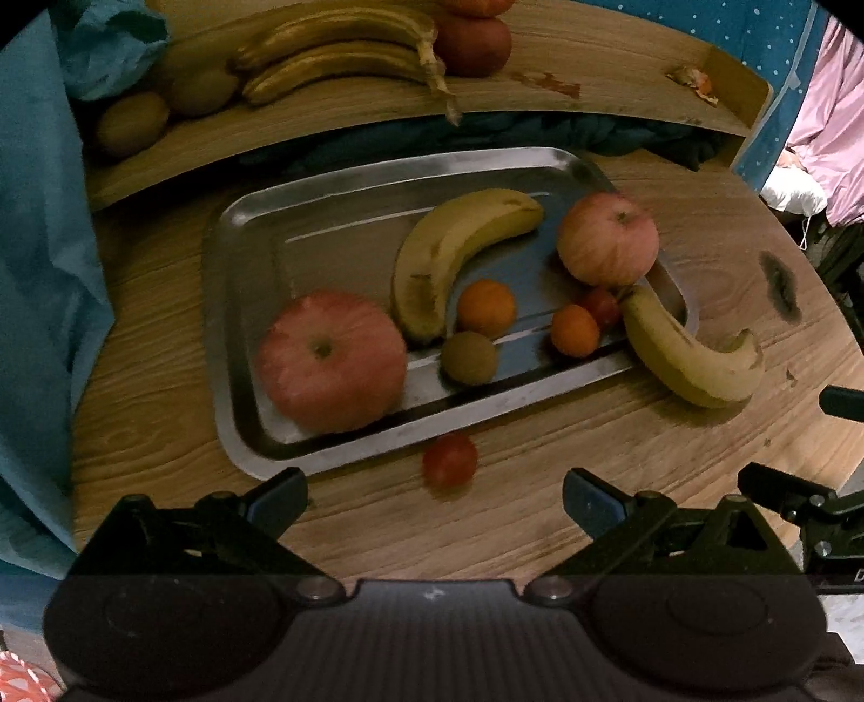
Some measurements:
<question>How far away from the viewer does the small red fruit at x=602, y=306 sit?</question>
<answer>About 21.1 cm from the camera.</answer>
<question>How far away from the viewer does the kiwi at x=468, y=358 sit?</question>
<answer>About 19.3 cm from the camera.</answer>
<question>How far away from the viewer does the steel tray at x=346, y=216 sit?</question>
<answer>About 24.5 cm from the camera.</answer>
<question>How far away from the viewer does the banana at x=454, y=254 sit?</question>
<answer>About 21.3 cm from the camera.</answer>
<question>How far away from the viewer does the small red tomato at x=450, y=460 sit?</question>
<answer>About 17.3 cm from the camera.</answer>
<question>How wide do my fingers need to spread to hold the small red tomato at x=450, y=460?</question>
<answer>2.5 cm, roughly.</answer>
